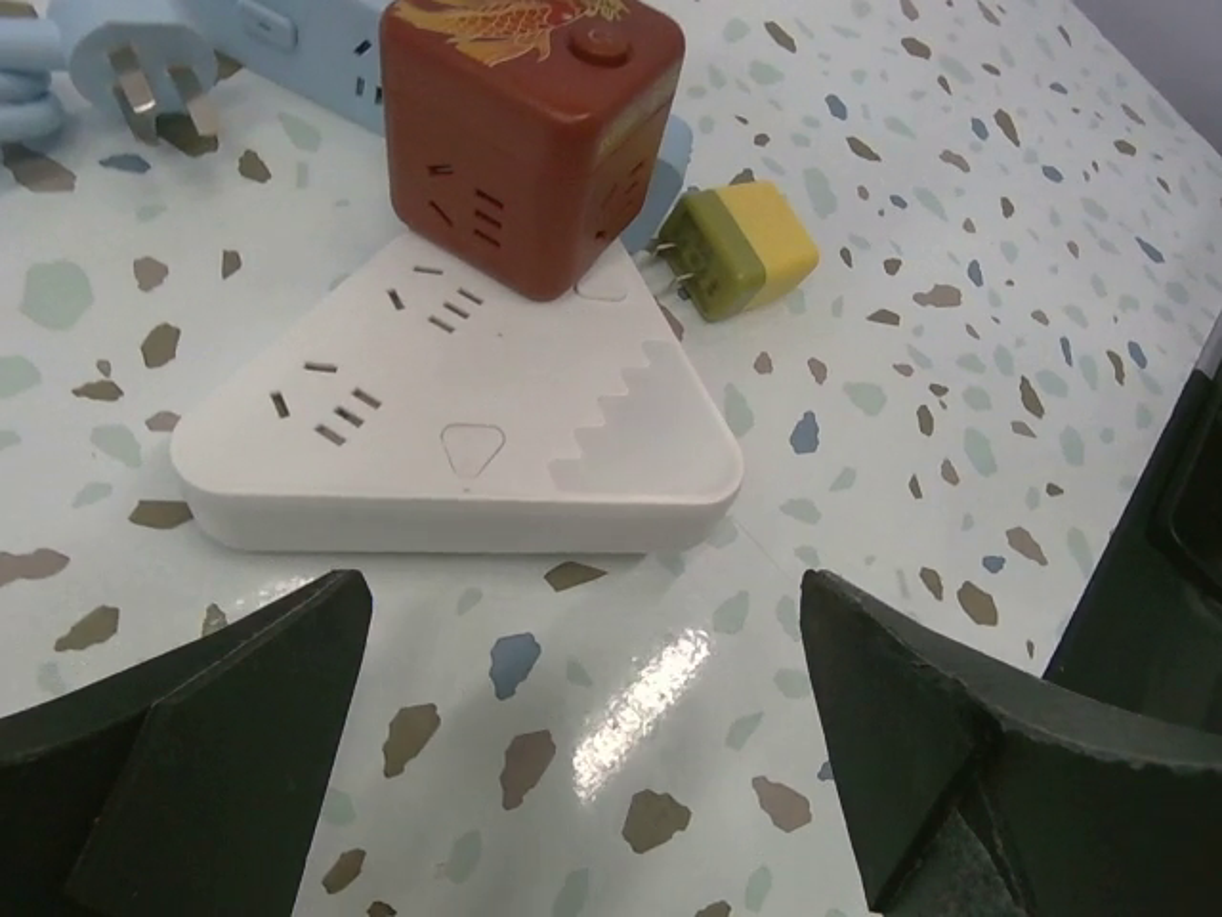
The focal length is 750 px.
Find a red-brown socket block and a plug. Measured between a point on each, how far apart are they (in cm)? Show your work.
Red-brown socket block: at (527, 106), depth ≈ 15.5 cm
Plug: at (138, 58), depth ≈ 19.4 cm
Gap across the image ≈ 11.2 cm
Depth gap = 19.4 − 15.5 = 3.9 cm
Total distance = √(gap across the image² + depth gap²) = √(11.2² + 3.9²) = 11.9 cm
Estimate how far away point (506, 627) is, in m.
0.204
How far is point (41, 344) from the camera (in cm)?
18.6
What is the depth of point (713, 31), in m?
0.343
